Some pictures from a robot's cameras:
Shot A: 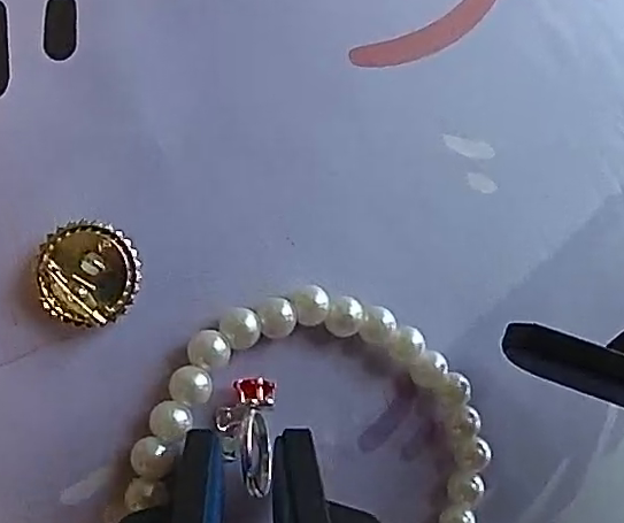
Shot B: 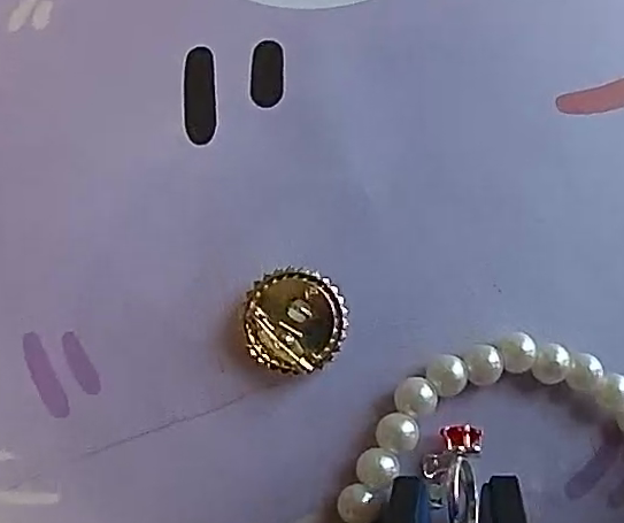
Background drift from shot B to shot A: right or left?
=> left
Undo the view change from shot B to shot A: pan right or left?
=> left
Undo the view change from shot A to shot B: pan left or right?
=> right
